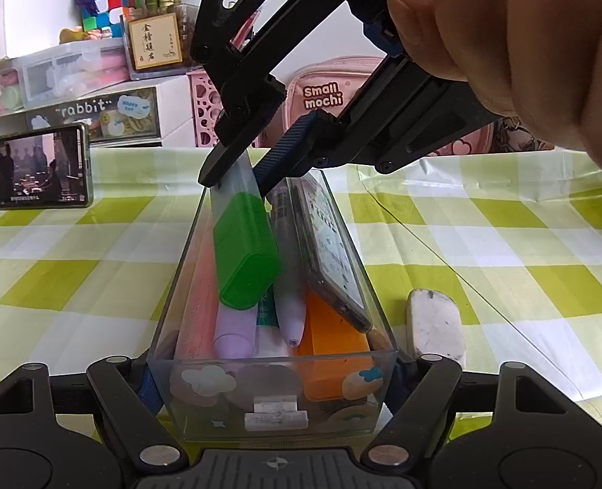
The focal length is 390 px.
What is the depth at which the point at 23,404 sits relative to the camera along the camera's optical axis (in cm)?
7.0

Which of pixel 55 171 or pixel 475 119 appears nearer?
pixel 475 119

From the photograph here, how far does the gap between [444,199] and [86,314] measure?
27.5 cm

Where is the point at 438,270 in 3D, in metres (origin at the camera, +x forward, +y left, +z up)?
(0.216, -0.080, -0.015)

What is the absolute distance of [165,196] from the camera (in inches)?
12.41

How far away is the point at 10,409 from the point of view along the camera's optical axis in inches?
2.59

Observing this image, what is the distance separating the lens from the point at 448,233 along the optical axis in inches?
10.08

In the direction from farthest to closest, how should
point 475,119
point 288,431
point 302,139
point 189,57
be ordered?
1. point 189,57
2. point 302,139
3. point 475,119
4. point 288,431

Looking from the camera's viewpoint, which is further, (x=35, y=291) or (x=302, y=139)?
(x=35, y=291)

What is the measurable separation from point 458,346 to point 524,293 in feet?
0.26

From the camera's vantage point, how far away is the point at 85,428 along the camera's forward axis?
115 mm

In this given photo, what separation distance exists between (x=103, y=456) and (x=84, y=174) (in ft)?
0.98

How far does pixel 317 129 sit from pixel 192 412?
4.34 inches

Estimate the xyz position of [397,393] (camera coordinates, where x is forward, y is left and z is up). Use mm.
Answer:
(99, -27, -41)

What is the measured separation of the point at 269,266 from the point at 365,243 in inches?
5.76

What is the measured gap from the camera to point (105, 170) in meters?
0.31

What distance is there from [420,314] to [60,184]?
30.8cm

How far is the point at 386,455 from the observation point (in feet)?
0.20

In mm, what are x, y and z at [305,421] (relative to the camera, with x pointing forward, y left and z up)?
(105, -2, -52)

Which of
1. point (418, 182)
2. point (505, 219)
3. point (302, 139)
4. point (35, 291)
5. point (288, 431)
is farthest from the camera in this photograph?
point (418, 182)

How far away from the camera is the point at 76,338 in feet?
0.53

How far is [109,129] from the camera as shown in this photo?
0.30 metres
